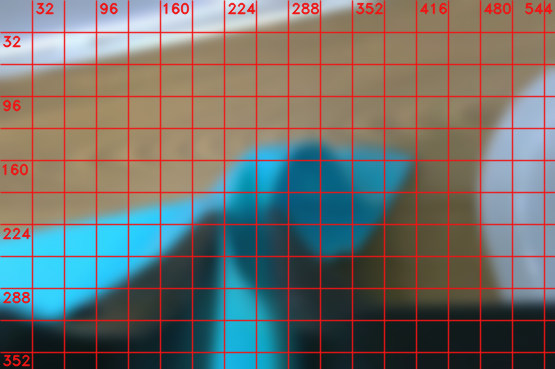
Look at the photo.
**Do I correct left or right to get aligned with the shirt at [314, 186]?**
right

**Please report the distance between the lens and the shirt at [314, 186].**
18.1 cm

